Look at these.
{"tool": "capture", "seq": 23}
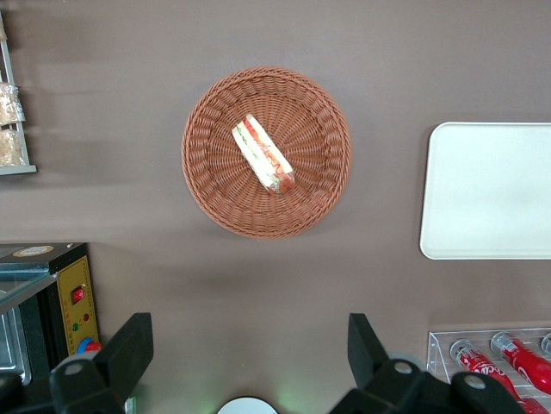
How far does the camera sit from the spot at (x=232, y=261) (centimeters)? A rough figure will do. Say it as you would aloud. Sixty-seven centimetres.
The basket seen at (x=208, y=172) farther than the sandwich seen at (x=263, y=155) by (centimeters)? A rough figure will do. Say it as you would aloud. Nine centimetres.
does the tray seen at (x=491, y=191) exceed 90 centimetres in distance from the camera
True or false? False.
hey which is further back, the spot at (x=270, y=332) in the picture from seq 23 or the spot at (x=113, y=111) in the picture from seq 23 The spot at (x=270, y=332) in the picture from seq 23.
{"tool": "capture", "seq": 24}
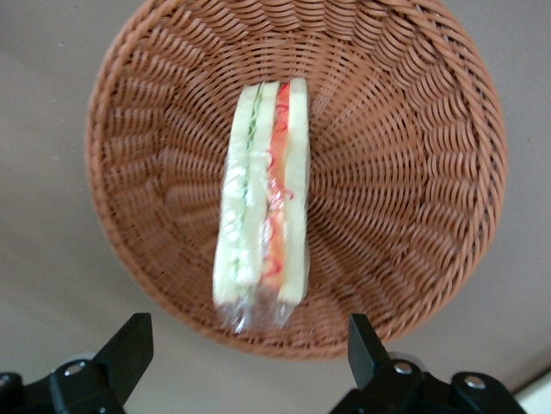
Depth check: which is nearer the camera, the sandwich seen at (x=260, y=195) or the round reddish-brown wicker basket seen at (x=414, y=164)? The sandwich.
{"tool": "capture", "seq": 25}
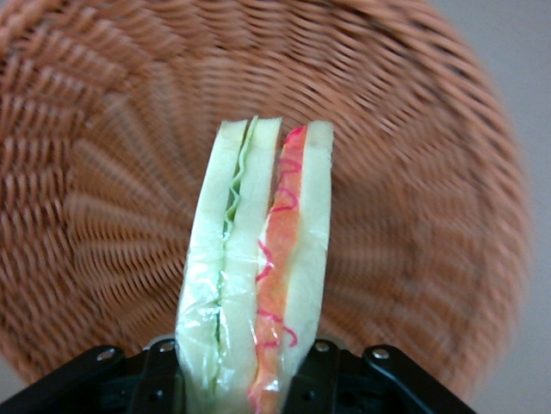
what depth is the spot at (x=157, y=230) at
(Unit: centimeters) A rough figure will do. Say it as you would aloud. Twenty-one centimetres.
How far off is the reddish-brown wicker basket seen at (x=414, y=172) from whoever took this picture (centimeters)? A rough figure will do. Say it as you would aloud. Eighteen centimetres.
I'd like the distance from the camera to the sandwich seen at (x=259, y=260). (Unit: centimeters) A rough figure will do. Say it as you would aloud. Eleven centimetres.
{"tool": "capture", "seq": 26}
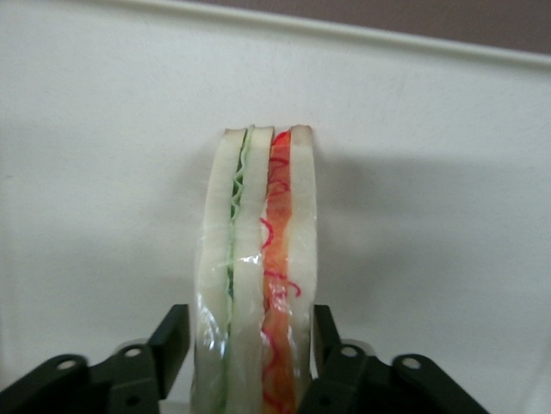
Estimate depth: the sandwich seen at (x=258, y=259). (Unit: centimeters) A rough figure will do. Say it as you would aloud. Thirteen centimetres.
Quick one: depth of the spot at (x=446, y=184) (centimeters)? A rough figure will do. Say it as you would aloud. Nineteen centimetres.
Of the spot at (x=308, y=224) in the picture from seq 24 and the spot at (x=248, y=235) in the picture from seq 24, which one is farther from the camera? The spot at (x=308, y=224) in the picture from seq 24.
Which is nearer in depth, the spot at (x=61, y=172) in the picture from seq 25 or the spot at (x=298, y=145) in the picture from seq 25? The spot at (x=298, y=145) in the picture from seq 25.
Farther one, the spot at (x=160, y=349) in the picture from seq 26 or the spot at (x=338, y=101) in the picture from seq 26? The spot at (x=338, y=101) in the picture from seq 26.
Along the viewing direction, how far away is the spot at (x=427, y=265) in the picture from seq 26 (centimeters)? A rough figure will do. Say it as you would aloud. Twenty centimetres.
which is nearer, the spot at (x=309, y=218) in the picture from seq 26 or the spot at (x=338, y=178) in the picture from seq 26 The spot at (x=309, y=218) in the picture from seq 26.
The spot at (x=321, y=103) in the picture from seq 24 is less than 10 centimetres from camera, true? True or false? False.
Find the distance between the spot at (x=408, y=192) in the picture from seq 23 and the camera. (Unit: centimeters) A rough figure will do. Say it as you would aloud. Sixty-four centimetres.
